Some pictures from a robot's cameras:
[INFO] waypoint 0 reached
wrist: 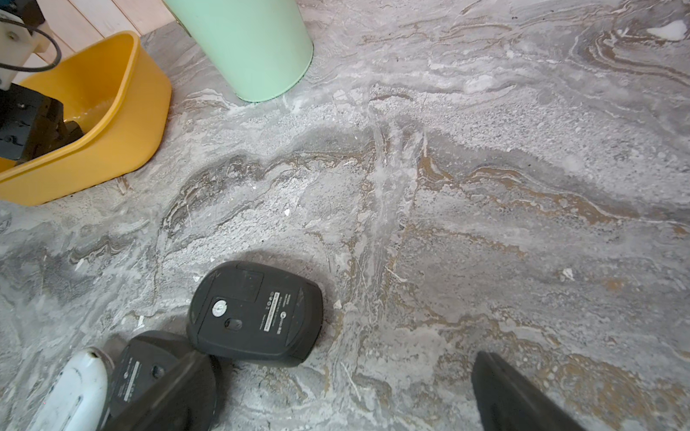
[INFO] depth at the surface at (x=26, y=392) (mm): 267
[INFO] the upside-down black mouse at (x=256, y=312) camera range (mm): 196
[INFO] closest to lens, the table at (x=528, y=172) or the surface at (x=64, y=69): table at (x=528, y=172)
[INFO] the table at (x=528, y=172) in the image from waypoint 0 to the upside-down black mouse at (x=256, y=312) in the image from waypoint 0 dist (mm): 210
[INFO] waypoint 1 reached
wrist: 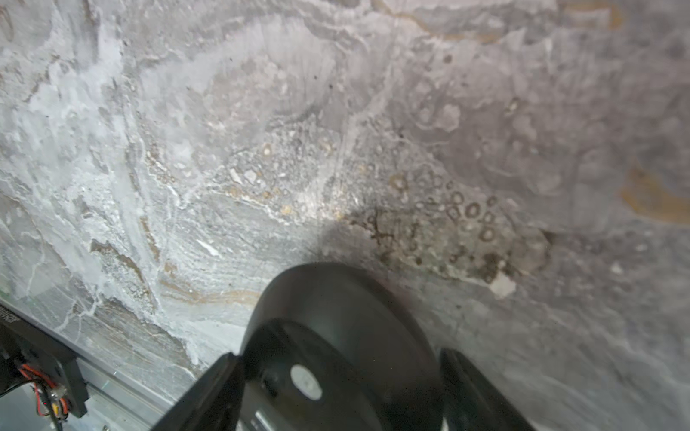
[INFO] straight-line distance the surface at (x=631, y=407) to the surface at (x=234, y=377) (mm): 110
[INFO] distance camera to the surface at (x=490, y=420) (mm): 67
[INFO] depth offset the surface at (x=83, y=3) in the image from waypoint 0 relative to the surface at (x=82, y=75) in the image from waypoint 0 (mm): 83
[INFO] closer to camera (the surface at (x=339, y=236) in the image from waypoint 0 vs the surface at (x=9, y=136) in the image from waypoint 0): surface at (x=339, y=236) in the image from waypoint 0
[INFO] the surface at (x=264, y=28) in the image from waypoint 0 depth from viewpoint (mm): 261
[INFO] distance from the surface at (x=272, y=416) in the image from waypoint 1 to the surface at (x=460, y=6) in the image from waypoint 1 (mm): 120
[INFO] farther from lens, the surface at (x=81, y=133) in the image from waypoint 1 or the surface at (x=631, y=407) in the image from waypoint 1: surface at (x=81, y=133) in the image from waypoint 1
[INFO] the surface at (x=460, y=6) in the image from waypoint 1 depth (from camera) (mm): 64
